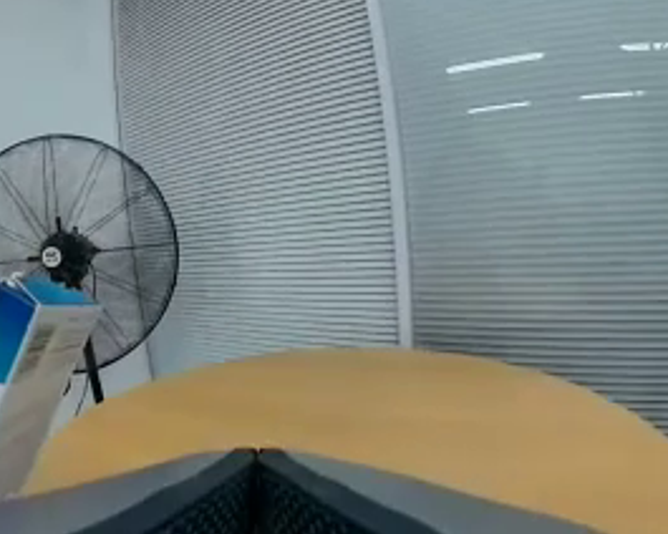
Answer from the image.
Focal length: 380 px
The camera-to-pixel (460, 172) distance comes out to 91.2 cm.
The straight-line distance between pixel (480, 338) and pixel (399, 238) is 32.8 cm.
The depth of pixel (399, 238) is 98.6 cm.
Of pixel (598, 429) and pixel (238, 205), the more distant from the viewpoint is pixel (238, 205).
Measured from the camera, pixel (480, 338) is 95.3 cm away.
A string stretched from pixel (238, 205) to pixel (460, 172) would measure 67.2 cm.
